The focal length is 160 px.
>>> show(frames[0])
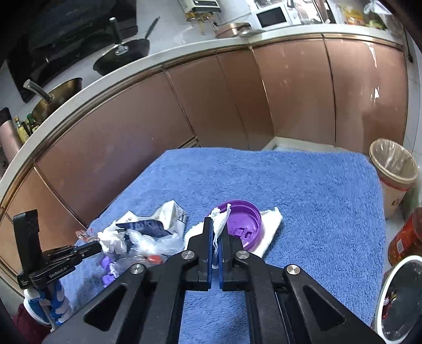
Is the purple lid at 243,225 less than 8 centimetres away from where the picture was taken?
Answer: No.
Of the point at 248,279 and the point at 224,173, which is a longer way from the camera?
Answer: The point at 224,173.
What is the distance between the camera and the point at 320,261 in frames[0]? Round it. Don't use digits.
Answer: Fourteen centimetres.
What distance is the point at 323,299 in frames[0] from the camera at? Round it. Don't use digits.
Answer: Four centimetres.
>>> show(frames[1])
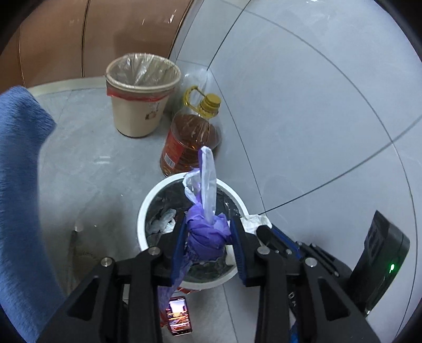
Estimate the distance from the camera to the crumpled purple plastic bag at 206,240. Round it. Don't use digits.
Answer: Ten centimetres.
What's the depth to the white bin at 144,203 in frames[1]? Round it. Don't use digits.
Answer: Twenty-nine centimetres.
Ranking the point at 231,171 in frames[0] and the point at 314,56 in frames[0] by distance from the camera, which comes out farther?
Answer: The point at 314,56 in frames[0].
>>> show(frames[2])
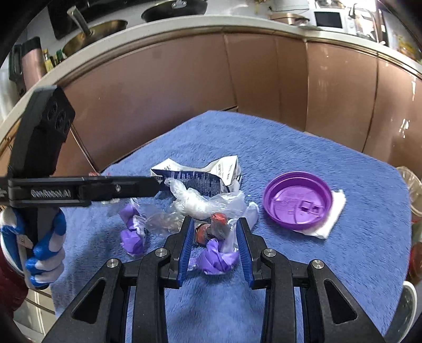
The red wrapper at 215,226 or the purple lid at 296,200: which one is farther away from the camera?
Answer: The purple lid.
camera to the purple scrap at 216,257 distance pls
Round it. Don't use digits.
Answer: Thirteen centimetres.
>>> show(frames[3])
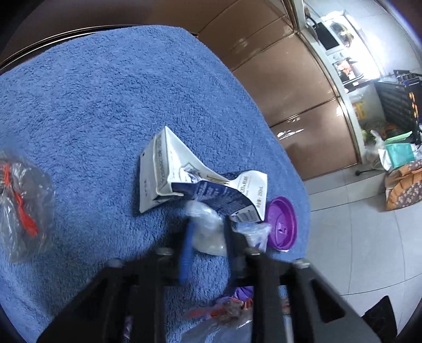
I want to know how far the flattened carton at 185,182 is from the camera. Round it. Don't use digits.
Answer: Ten centimetres.
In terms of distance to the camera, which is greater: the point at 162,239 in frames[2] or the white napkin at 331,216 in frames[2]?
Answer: The point at 162,239 in frames[2].
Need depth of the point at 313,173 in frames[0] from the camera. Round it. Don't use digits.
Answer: Twenty-four centimetres.
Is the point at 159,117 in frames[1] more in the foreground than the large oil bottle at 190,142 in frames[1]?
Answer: No.
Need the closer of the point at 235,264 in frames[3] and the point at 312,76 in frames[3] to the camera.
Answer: The point at 235,264 in frames[3].
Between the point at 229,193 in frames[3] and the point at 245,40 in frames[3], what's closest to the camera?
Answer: The point at 229,193 in frames[3].
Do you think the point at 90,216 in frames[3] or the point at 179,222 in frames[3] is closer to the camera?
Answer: The point at 90,216 in frames[3].
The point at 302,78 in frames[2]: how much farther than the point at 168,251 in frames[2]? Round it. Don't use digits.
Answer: Sixty-five centimetres.
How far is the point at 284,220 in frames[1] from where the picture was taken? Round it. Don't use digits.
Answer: Thirty centimetres.
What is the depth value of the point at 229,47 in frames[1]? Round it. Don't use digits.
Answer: Forty-three centimetres.
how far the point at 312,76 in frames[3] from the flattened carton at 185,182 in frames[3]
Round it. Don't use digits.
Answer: One hundred two centimetres.
